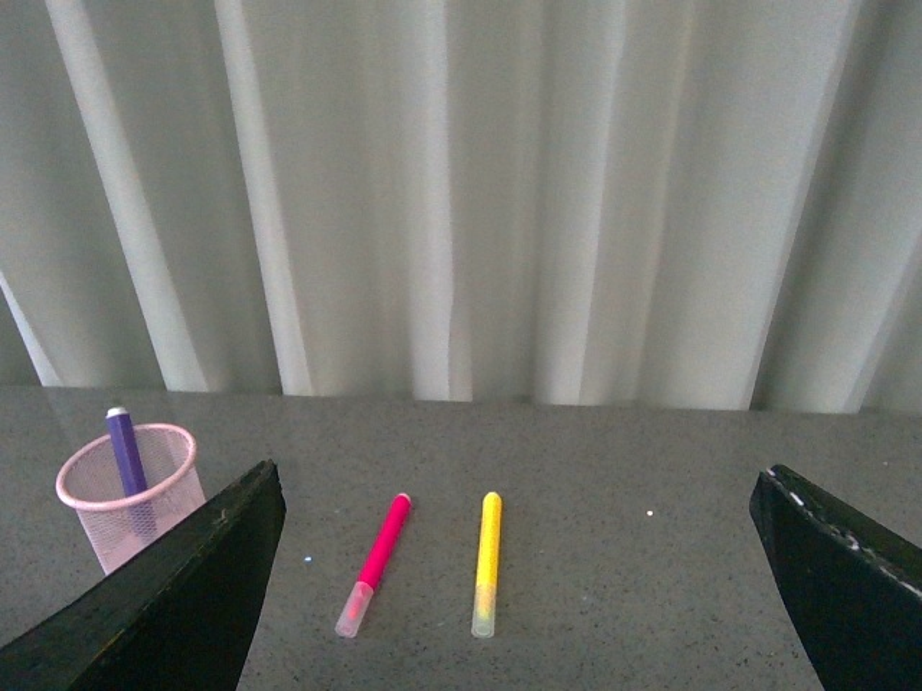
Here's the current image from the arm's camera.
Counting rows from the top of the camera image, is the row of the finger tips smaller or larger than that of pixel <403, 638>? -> smaller
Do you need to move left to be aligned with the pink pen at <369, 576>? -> yes
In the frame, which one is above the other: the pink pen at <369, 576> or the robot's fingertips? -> the robot's fingertips
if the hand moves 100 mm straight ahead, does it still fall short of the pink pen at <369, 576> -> yes
